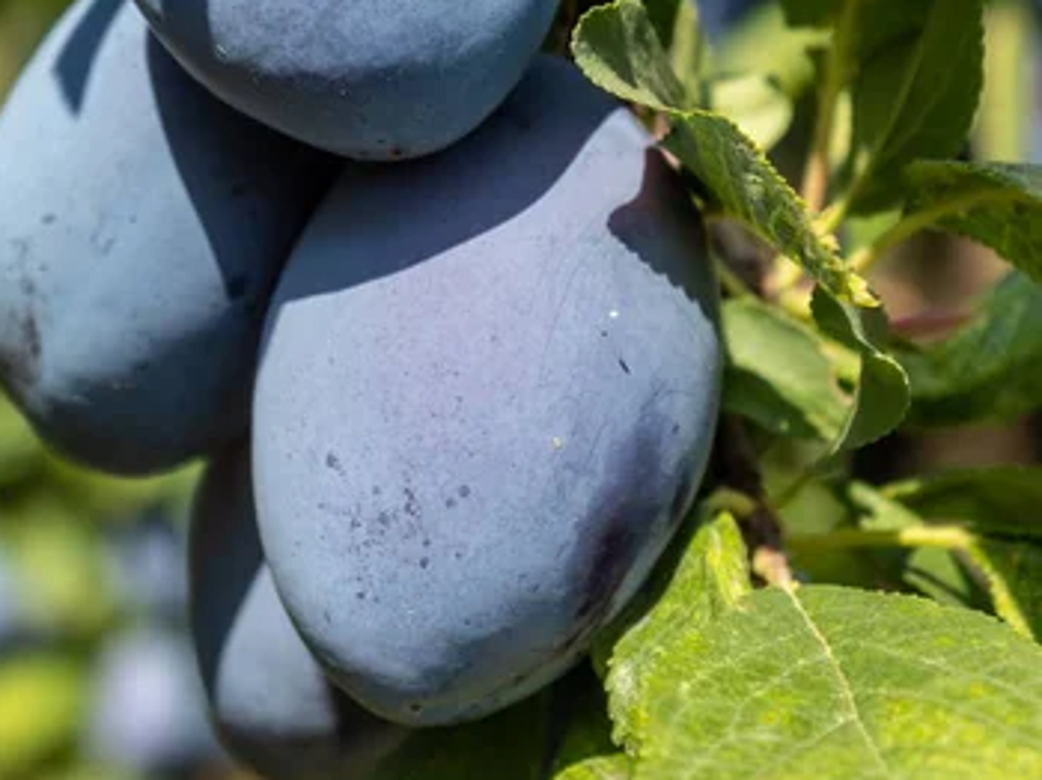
viewer distance to the cluster of plums located at x=352, y=171 - 23.5 centimetres
camera range to the twig located at x=751, y=501 - 23.7 centimetres
deeper of the spot at pixel x=608, y=445 and the spot at pixel x=224, y=614 - the spot at pixel x=224, y=614
depth of the leaf stem located at x=882, y=540 - 24.2 centimetres
sensor-to-plum located at x=486, y=403 distance - 21.9 centimetres
camera depth of the spot at pixel x=156, y=177 - 24.2 centimetres
the spot at pixel x=445, y=55 depth (from camera) - 21.9 centimetres
